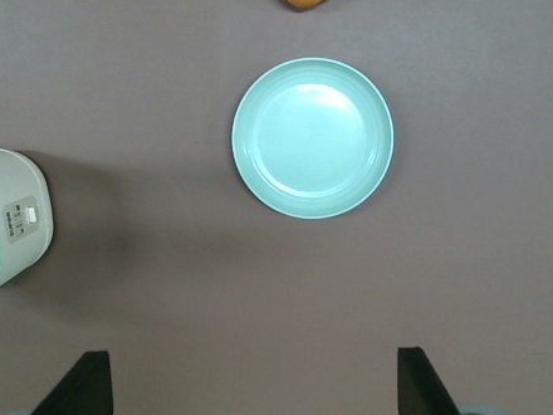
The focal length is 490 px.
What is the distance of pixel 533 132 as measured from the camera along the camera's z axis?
596 millimetres

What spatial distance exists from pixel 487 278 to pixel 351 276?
0.590ft

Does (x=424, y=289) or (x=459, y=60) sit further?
(x=424, y=289)

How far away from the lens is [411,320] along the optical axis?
0.656 metres

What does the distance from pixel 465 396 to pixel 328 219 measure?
1.037ft

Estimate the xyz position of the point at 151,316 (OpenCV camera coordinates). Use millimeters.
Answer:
(-169, 147, 672)

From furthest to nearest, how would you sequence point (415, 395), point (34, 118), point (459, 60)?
1. point (34, 118)
2. point (459, 60)
3. point (415, 395)

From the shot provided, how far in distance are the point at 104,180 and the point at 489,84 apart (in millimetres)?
505

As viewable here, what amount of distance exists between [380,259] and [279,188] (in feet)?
0.537

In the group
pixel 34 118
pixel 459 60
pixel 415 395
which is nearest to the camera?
pixel 415 395

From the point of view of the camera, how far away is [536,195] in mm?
613

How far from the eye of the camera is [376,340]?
0.664 metres

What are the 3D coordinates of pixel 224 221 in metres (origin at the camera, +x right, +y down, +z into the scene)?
(-0.068, 0.018, 0.640)

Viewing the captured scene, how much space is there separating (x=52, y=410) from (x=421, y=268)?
1.912 ft

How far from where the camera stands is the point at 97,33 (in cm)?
59.6

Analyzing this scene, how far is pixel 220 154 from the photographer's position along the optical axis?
0.621 metres

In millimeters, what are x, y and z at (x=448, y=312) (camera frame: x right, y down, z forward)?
(230, 140, 651)

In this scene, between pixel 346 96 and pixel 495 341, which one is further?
pixel 495 341

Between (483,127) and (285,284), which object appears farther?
(285,284)

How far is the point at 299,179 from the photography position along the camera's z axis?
615 mm

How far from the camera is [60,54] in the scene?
1.980ft

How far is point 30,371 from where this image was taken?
69.7 centimetres

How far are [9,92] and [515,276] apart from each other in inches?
27.58
